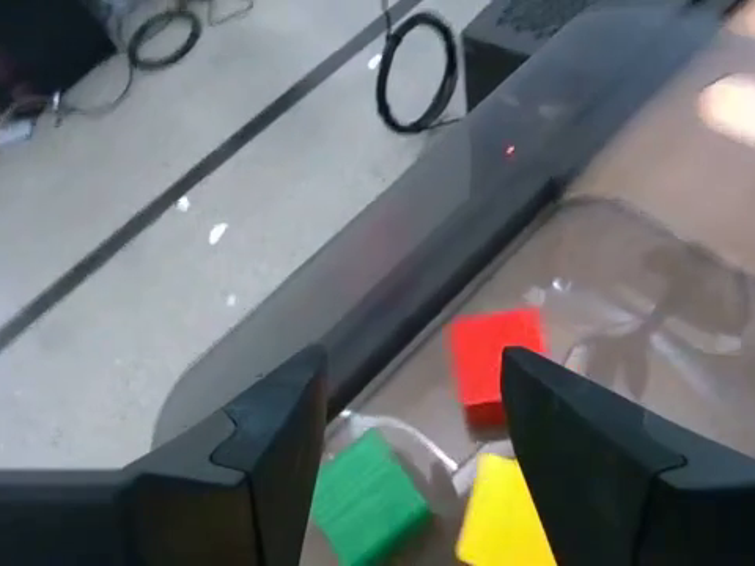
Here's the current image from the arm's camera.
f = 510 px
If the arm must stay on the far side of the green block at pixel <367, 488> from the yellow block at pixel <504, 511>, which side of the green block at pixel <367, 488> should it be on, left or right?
left
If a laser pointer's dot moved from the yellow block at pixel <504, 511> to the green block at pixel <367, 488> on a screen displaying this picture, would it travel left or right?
left
